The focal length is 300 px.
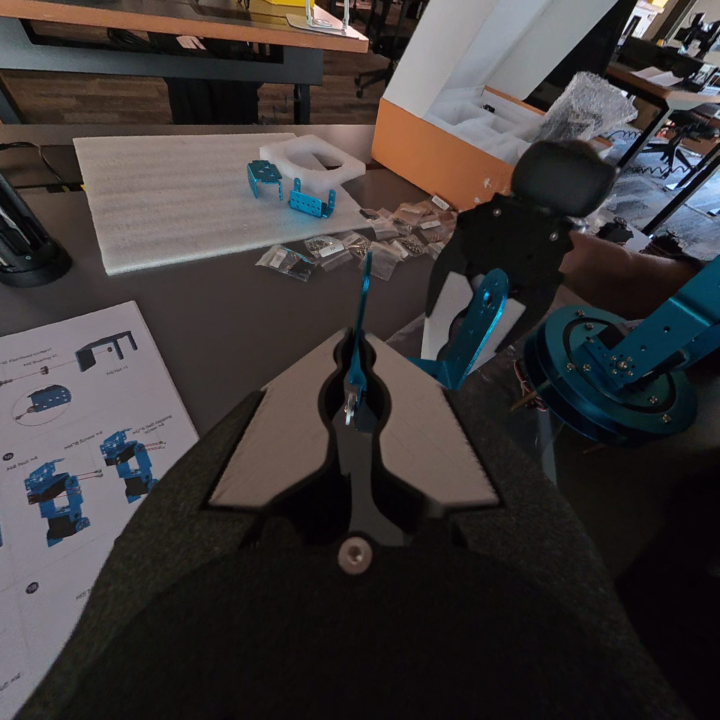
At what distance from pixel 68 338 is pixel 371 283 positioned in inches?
11.19

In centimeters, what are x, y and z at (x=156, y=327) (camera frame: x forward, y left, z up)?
(27.0, 18.2, 2.9)

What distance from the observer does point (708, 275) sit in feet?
0.544

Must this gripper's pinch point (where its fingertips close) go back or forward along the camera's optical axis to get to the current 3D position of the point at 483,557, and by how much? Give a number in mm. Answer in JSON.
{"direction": "back", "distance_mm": 101}

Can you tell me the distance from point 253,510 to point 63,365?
27.3cm

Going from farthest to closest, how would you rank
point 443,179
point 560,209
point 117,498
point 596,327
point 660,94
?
point 660,94, point 443,179, point 596,327, point 117,498, point 560,209

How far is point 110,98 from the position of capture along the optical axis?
81.44 inches

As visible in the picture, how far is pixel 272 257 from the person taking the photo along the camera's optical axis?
0.344m

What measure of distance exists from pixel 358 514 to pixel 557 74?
2588 mm

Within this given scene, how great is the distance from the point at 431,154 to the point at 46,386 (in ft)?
1.749

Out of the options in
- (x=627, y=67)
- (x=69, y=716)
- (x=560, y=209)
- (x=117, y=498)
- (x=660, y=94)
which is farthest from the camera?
(x=627, y=67)

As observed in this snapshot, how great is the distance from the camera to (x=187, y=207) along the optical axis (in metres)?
0.365

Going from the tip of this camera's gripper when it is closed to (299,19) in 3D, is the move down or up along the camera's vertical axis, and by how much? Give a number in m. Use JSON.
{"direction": "up", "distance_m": 1.108}

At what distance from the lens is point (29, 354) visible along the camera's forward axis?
0.773ft

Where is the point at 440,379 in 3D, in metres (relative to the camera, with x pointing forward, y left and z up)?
(0.159, -0.042, -0.010)

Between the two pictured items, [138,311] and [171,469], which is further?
[138,311]

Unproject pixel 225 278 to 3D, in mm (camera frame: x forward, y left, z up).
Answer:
(318, 142, 86)

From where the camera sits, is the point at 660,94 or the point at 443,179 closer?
the point at 443,179

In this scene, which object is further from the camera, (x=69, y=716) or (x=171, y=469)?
(x=171, y=469)

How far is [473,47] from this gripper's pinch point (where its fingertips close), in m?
0.625

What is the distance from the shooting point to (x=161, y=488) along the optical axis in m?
0.067

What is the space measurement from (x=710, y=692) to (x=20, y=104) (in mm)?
3281

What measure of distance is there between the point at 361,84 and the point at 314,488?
4.007m

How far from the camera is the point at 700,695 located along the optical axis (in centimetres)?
17.1

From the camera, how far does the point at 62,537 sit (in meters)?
0.178

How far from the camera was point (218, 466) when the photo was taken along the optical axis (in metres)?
0.071

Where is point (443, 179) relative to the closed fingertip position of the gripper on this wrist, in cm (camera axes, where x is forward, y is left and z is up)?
(31.6, -12.9, 26.5)
